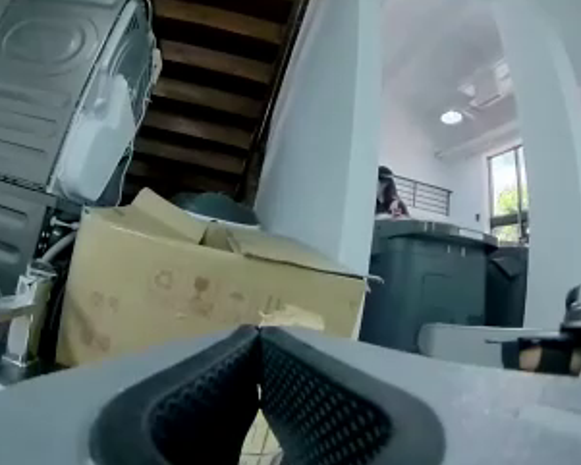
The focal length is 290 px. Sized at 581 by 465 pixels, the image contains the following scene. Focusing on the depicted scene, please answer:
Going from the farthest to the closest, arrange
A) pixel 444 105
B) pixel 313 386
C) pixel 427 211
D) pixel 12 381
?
pixel 427 211
pixel 444 105
pixel 12 381
pixel 313 386

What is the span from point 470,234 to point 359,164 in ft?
1.66

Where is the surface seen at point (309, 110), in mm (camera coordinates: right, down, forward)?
(101, -575, 1310)

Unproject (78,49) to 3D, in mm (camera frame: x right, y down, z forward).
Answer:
(-650, -547, 642)

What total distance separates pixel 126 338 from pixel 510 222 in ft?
21.70

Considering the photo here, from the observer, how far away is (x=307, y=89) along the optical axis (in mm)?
1405

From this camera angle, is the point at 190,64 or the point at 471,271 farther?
the point at 190,64

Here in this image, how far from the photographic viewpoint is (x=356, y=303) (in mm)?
526

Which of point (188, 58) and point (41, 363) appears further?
point (188, 58)

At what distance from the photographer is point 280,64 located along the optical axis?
5.296 feet

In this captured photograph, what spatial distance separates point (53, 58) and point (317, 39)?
1281mm

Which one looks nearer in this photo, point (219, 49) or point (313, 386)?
point (313, 386)

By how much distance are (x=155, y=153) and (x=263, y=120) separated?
95.1cm

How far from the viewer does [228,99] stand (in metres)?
1.86

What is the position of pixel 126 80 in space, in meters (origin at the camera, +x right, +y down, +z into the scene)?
(-0.608, -0.557, 0.883)

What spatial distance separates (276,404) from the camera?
95 millimetres

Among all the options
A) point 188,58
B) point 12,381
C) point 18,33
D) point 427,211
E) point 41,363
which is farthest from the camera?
point 427,211

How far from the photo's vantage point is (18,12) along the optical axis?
56.4 centimetres

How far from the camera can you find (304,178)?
1.22 metres

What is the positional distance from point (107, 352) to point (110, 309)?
80mm

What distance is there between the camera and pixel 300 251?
696mm

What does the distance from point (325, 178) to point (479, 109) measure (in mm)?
5011

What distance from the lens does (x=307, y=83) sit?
1425 millimetres
